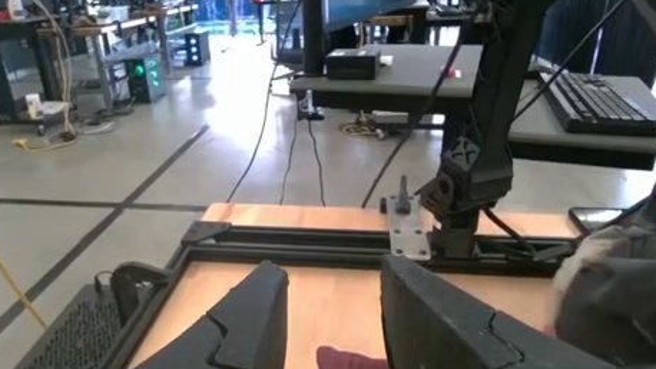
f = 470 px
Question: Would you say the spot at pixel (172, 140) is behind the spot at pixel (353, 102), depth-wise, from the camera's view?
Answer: yes

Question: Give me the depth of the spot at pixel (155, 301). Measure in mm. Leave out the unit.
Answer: 540

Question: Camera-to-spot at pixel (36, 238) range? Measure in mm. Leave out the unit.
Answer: 2366

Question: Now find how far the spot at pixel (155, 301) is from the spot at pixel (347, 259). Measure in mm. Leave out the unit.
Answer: 252

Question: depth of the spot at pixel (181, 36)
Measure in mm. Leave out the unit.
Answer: 5514

